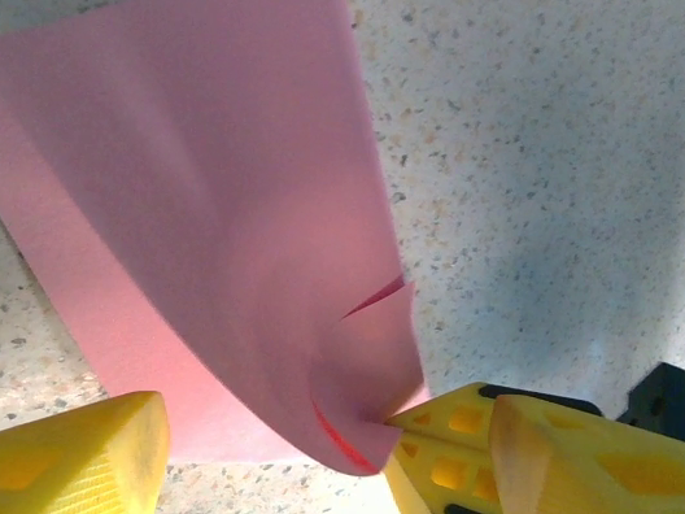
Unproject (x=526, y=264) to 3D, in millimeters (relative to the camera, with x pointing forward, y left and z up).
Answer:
(216, -77, -3)

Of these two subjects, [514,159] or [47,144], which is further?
[514,159]

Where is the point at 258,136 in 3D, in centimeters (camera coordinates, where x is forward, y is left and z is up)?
(12.9, 2.2, 3.1)

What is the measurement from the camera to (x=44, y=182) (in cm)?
10.3

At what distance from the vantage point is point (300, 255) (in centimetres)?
14.7

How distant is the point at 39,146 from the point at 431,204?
4.64 inches

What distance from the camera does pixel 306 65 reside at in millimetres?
131

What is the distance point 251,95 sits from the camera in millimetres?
124

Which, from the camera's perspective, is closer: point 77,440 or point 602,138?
point 77,440

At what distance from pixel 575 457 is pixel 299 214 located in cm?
9.3

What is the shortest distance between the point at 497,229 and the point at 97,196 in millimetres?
144

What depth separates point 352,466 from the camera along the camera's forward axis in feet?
0.56

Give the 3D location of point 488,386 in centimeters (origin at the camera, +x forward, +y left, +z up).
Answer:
(17.9, -5.0, -4.5)

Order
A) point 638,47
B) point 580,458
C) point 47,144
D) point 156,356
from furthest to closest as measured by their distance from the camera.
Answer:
point 638,47, point 156,356, point 47,144, point 580,458

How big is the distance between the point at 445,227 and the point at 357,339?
0.05 metres

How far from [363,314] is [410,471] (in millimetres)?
51

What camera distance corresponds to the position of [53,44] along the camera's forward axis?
97mm

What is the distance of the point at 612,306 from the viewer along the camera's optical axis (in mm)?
275

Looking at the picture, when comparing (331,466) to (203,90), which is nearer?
(203,90)

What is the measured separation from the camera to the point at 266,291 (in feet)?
0.47

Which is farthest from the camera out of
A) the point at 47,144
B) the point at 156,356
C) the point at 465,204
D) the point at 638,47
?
the point at 638,47

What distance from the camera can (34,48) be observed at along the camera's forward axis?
0.312ft

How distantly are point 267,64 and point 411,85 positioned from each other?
5.0cm
